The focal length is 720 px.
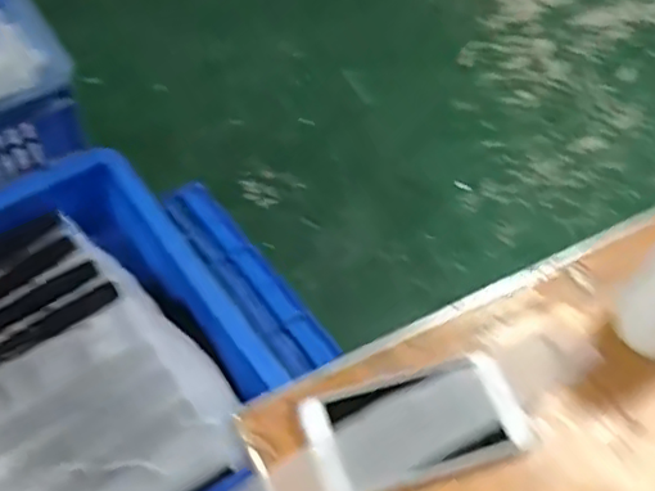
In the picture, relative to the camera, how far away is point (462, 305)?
2.011 ft

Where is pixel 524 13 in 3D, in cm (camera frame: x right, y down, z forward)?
(53.4, -63.0, 197.0)

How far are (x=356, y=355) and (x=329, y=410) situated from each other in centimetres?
5.8

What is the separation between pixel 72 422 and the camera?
648 mm

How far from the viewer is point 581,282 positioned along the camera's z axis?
2.031 feet

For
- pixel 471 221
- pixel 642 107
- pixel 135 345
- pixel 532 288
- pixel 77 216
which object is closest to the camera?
pixel 532 288

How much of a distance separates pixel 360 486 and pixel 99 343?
1.001 ft

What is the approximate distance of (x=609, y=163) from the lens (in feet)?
5.270

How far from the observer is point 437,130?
5.480ft

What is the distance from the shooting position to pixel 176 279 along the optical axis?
0.947m

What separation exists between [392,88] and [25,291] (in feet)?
4.284

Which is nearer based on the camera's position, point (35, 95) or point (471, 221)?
point (35, 95)

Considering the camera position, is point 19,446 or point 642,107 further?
point 642,107

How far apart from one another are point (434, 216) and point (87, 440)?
1010 mm

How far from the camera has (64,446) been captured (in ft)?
2.082

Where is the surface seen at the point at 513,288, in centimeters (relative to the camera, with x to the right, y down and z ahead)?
(15.4, 3.5, 61.8)

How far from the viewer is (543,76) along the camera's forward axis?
1.870m

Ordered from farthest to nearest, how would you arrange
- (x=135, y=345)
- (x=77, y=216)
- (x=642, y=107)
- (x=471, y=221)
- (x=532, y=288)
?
(x=642, y=107) → (x=471, y=221) → (x=77, y=216) → (x=135, y=345) → (x=532, y=288)

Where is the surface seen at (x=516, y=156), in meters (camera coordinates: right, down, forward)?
(0.424, -0.202, 1.648)

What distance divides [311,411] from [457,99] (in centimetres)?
134.4

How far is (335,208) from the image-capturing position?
163.3 cm

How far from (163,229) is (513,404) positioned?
1.613 ft

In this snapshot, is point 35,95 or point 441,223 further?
point 441,223
